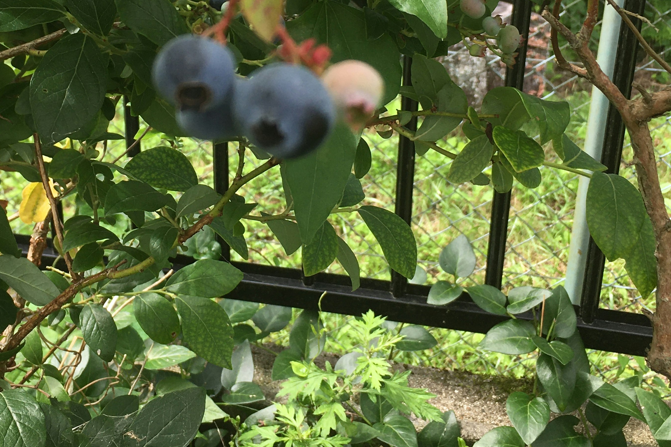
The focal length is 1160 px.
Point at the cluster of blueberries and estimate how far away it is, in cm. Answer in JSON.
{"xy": [243, 101], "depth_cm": 20.2}
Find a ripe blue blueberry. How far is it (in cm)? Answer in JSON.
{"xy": [283, 110], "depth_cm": 19.7}
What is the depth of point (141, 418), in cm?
46.9
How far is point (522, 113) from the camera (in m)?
0.446
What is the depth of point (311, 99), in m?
0.196
